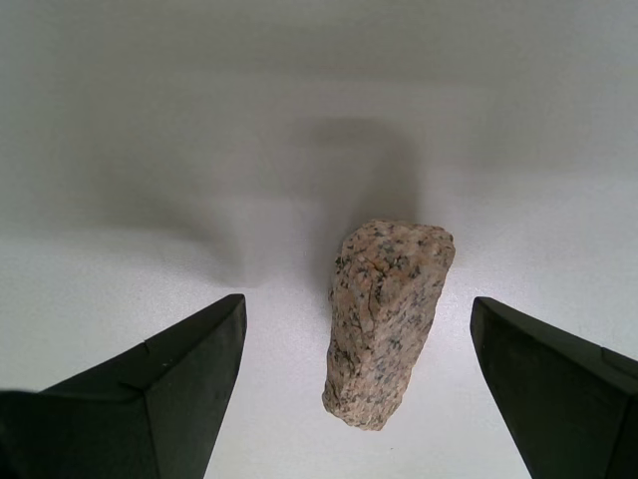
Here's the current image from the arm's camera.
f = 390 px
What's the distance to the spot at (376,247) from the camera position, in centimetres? Roughly 8.5 cm.
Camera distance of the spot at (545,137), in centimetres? Roughly 11.2 cm.
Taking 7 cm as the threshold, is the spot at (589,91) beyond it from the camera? Yep.
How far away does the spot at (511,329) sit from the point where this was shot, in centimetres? Roughly 8.5 cm.
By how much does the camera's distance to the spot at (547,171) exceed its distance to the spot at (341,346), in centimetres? Roughly 2.6 cm.
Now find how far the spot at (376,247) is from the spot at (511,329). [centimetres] Roughly 3.5 cm.
